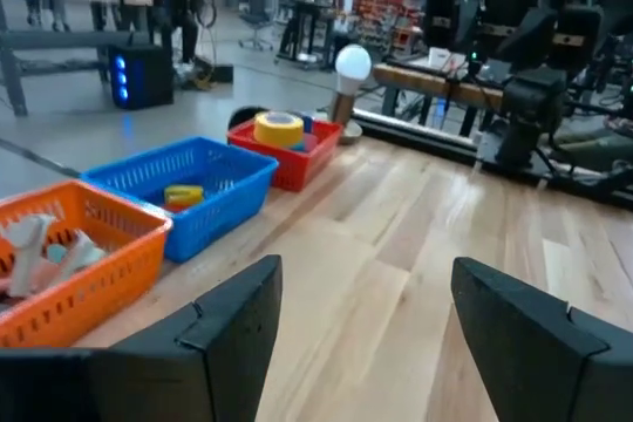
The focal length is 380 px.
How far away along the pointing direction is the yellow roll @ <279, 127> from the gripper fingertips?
Around 37.3 centimeters forward.
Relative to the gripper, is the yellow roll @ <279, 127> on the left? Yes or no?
Yes.
